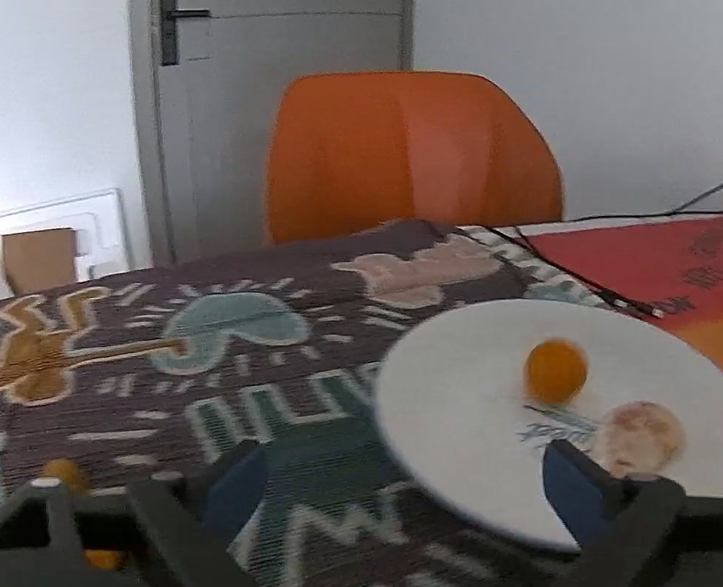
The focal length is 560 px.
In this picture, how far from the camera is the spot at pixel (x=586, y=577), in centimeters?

Maybe 6.2 centimeters.

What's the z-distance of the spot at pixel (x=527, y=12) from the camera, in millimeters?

The camera is 1154 millimeters from the spot at pixel (x=527, y=12).

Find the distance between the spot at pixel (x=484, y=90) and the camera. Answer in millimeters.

Roughly 856 millimeters from the viewpoint.

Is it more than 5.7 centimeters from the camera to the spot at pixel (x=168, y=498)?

Yep.

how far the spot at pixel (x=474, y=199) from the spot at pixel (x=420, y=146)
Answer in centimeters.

Close to 12.1 centimeters.

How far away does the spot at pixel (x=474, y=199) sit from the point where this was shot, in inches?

It's about 33.7 inches away.

